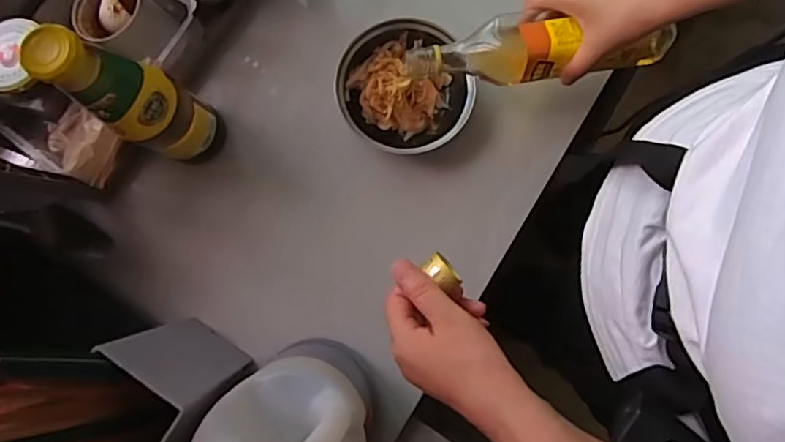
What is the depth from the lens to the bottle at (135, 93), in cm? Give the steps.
Edges: (31, 30), (215, 154)
Real size across the line of sight: about 19.4 cm
Apparent size = sqrt((215 - 31)^2 + (154 - 30)^2) = 222 px
Focal length: about 560 px
Distance from the camera = focal length * real size / apparent size = 560 * 19.4 / 222 = 48.9 cm
